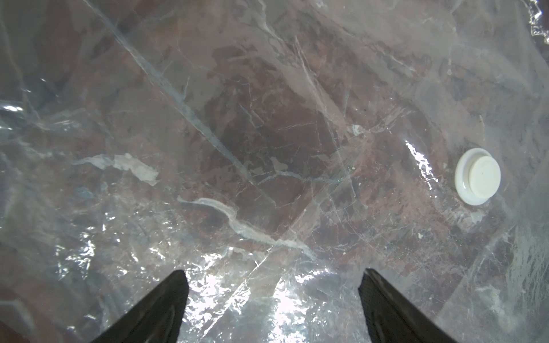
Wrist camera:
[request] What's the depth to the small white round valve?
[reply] Looks like 18.7 cm.
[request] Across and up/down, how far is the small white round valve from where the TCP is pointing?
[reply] Slide 20.0 cm right and 0.4 cm up.
